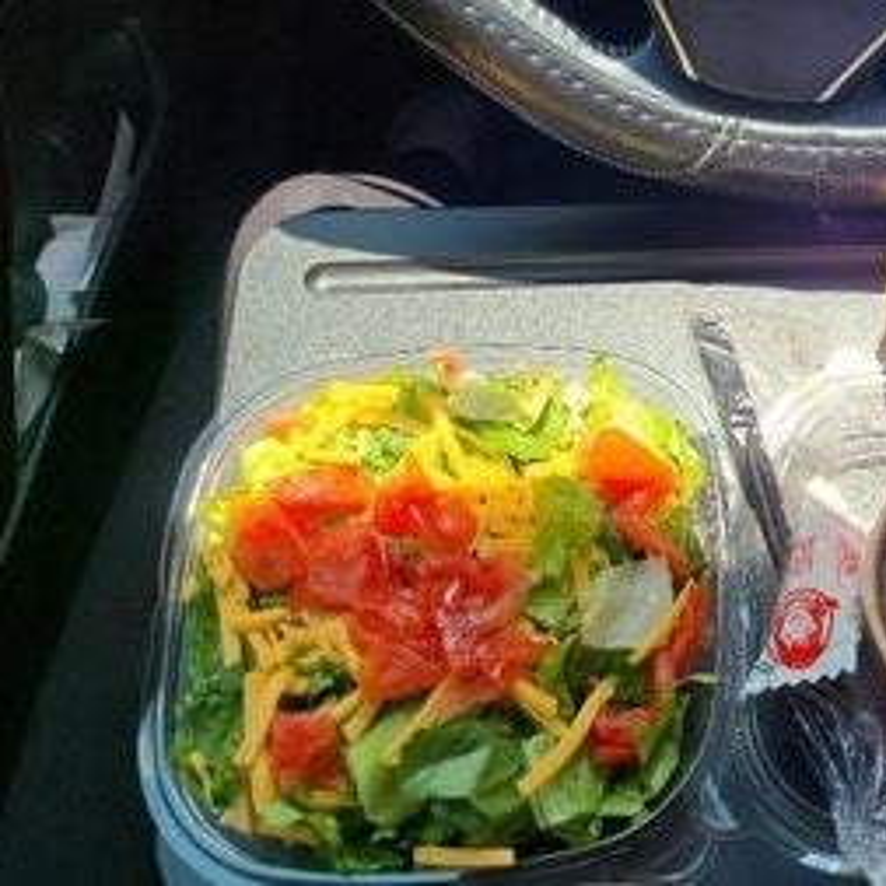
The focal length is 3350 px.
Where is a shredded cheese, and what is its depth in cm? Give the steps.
Position in the image: (565, 740)
Opposite edges: (523, 793), (611, 681)
Apparent size = sqrt((611 - 523)^2 + (793 - 681)^2) = 142 px
Physical size: about 4.2 cm
Distance from the camera = focal length * physical size / apparent size = 3350 * 4.2 / 142 = 99.1 cm
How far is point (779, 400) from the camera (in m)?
1.109
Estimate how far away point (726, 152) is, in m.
1.065
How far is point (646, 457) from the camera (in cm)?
105.1
